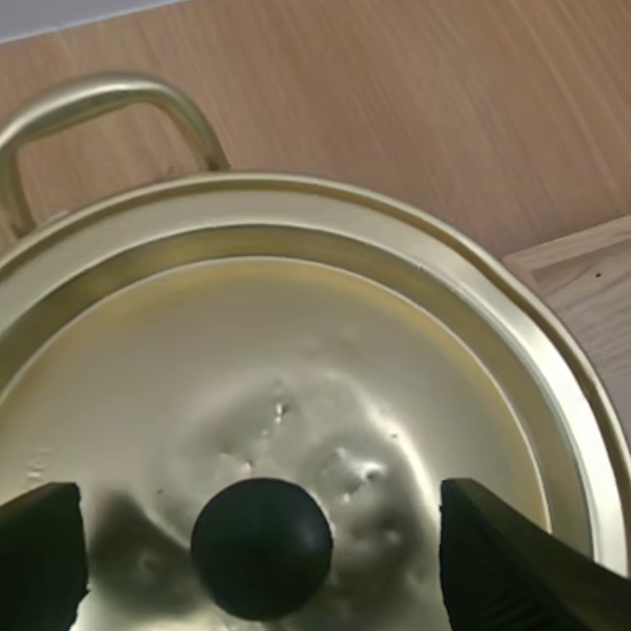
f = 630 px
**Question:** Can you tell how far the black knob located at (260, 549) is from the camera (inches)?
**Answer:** about 4.2 inches

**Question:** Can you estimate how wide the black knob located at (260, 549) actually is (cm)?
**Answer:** about 2.4 centimetres

